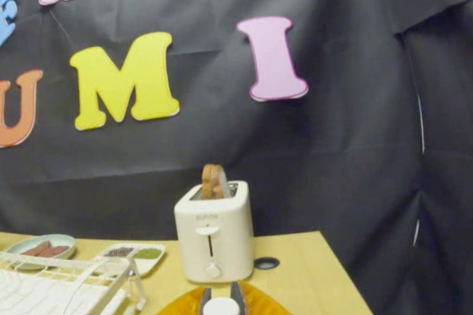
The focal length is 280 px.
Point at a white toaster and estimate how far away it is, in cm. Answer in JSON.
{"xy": [212, 219], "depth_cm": 44.3}
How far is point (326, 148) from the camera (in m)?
0.74
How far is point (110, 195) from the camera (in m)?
0.80
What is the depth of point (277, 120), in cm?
73.9
